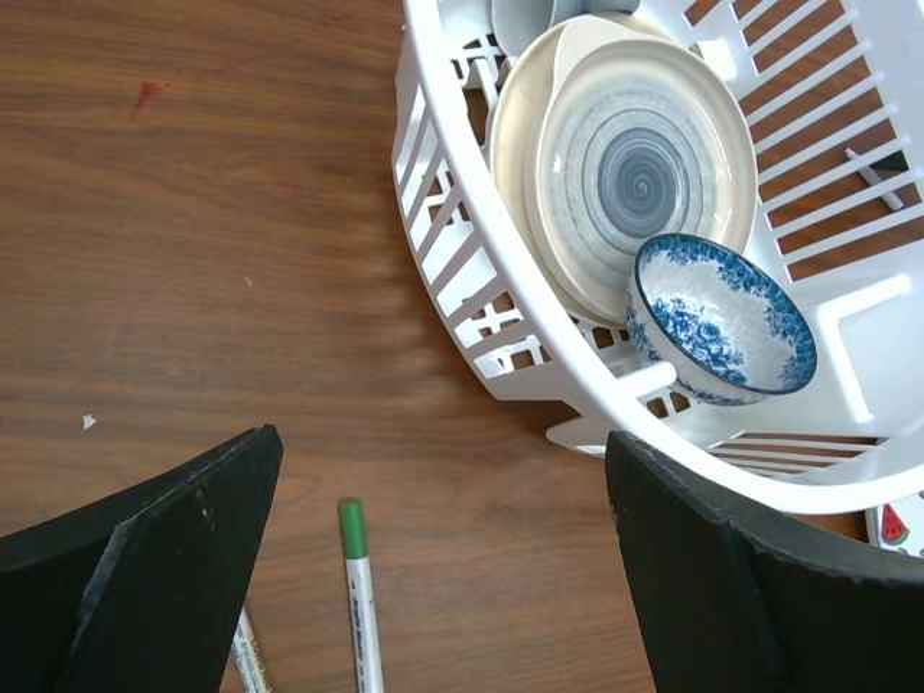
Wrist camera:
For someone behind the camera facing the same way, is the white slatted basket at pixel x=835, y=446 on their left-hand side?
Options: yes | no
no
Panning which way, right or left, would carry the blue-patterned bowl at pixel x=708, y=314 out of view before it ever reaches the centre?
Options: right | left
left
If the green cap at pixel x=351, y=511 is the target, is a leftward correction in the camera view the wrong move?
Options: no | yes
no
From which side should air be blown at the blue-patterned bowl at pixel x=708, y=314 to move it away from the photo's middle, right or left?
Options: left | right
left
